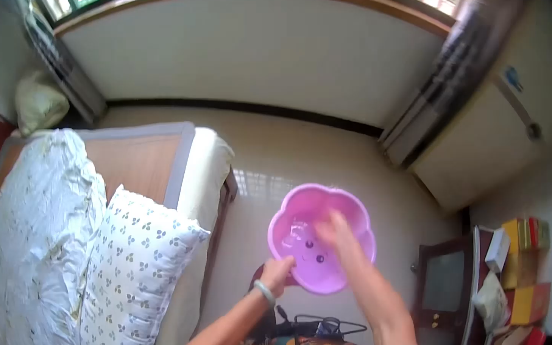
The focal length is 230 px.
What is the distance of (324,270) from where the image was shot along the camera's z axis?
1.834 feet

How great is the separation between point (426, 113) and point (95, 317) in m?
1.726

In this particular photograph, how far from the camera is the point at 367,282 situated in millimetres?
370

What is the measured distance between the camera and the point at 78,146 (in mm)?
904

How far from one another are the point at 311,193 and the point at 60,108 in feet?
6.607

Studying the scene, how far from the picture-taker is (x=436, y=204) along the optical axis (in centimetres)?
129.3

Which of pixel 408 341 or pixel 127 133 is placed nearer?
pixel 408 341

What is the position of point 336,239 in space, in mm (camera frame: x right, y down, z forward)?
(132, 141, 475)

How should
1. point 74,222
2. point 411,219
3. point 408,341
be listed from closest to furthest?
point 408,341, point 74,222, point 411,219

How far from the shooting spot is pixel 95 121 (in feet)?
4.901

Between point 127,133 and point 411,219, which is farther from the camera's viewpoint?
point 411,219

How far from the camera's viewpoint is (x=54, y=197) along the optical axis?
0.782 metres

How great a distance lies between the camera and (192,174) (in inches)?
32.30

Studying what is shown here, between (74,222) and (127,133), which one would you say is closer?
(74,222)

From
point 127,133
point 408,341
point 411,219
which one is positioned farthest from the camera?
point 411,219

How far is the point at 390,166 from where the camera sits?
1.518 m

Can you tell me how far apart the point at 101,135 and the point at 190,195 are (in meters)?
0.669

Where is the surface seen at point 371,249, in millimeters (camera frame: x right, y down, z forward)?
(237, 180, 511)

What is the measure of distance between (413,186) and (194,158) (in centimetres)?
139.4

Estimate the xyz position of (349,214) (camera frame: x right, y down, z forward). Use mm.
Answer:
(189, 103, 564)

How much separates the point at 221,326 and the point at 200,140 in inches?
27.96

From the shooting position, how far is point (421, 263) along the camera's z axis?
1.082 m

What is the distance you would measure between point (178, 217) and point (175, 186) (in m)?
0.178
